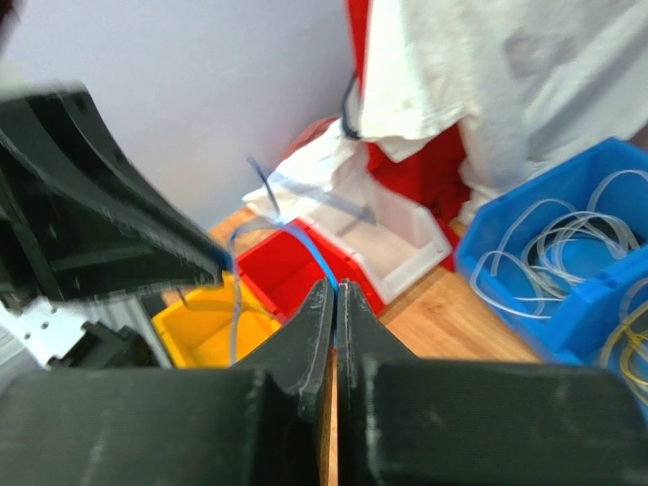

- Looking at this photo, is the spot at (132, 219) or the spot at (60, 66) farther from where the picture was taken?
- the spot at (60, 66)
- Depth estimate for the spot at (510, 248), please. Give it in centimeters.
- 55.1 centimeters
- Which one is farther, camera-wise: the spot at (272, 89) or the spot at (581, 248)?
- the spot at (272, 89)
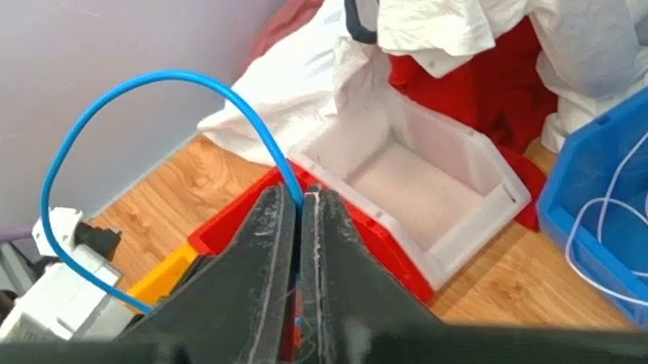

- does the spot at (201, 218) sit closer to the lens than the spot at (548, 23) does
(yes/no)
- no
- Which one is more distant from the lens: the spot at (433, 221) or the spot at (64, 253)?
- the spot at (433, 221)
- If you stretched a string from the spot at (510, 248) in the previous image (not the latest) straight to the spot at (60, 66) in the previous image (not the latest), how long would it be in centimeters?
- 66.3 centimeters
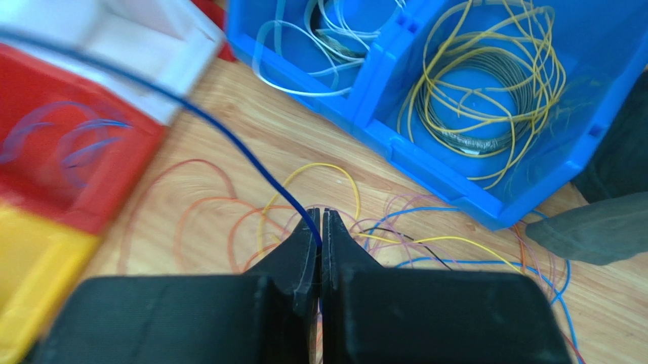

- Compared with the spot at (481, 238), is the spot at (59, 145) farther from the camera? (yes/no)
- yes
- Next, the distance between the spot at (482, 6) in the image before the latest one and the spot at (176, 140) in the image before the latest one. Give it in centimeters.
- 53.7 centimeters
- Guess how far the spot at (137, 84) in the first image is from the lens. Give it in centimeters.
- 67.6 centimeters
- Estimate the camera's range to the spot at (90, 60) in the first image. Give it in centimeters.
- 62.9 centimeters
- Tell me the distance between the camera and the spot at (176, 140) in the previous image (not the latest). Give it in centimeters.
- 94.5 centimeters
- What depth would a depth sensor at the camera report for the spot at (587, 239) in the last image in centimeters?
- 22.1 centimeters
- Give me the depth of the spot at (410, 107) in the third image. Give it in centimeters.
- 30.8 centimeters
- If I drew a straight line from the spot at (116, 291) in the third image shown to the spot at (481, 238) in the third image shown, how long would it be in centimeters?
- 32.4 centimeters
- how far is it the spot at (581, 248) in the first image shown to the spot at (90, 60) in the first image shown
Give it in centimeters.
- 72.6 centimeters
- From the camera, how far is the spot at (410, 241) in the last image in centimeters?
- 30.7 centimeters
